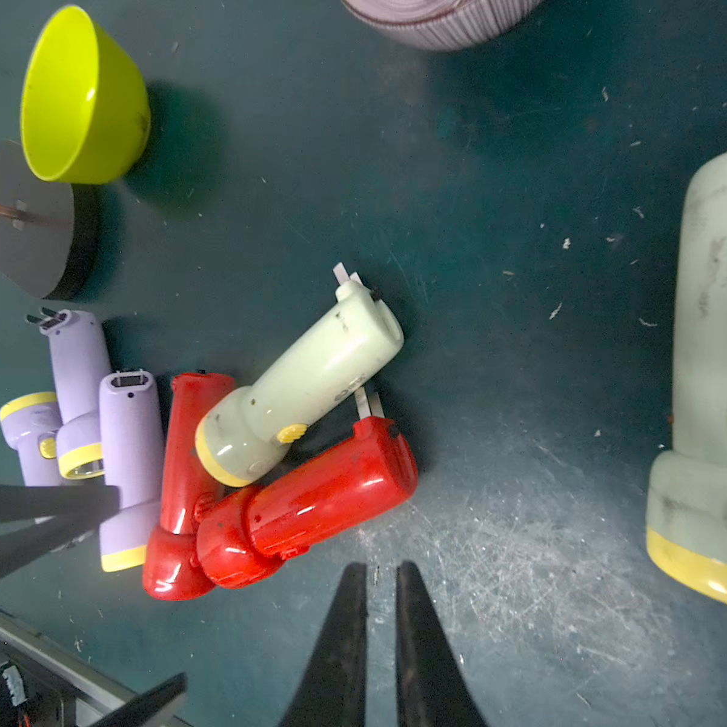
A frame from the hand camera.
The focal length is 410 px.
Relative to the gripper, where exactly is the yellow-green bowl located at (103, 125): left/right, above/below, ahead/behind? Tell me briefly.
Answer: I'd say 191 mm left, 95 mm up and 253 mm forward.
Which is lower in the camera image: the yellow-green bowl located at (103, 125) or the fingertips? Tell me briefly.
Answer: The fingertips are lower in the camera image.
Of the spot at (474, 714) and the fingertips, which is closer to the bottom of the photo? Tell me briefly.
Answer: The spot at (474, 714) is closer to the bottom edge than the fingertips.
